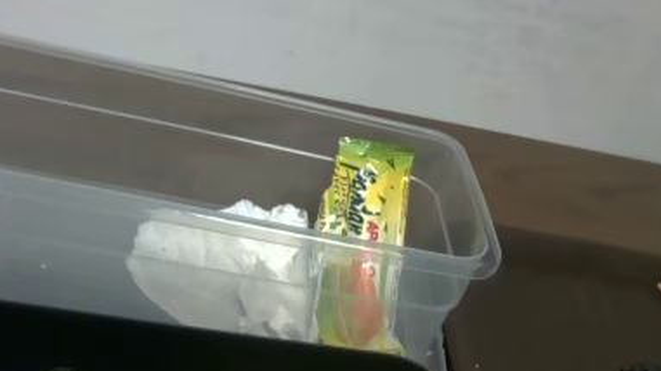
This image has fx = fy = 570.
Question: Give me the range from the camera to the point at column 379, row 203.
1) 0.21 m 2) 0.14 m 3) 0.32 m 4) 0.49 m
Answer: 3

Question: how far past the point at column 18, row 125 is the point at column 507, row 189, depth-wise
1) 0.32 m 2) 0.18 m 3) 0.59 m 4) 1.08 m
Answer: 2

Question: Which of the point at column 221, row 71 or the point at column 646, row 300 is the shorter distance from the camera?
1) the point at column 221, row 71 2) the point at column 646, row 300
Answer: 2

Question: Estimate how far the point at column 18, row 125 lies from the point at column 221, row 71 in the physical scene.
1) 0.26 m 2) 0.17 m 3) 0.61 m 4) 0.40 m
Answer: 1

